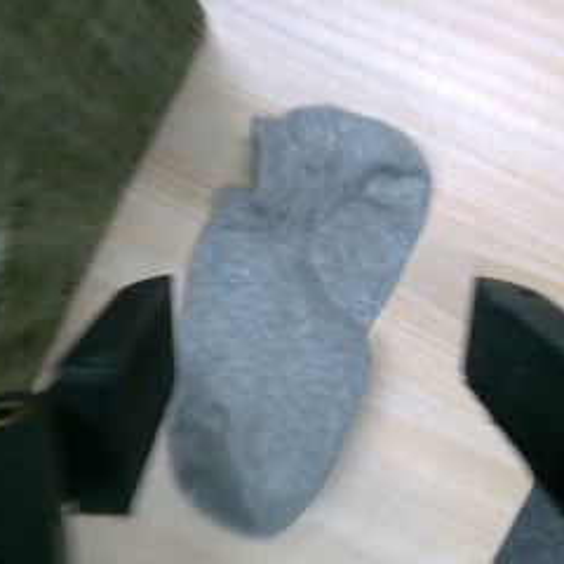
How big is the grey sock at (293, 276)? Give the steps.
True size ≈ 15.6 cm
Edges: (209, 512), (352, 114)
Size in pixels = sqrt((352 - 209)^2 + (512 - 114)^2) = 423 px
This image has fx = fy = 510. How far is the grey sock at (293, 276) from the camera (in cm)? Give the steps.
Distance = focal length * true size / size in pixels = 510 * 15.6 / 423 = 18.8 cm
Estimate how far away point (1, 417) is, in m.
0.07
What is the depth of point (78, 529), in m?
0.20
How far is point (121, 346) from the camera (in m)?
0.07
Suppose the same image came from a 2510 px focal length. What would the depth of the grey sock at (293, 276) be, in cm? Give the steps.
Distance = focal length * true size / size in pixels = 2510 * 15.6 / 423 = 92.6 cm
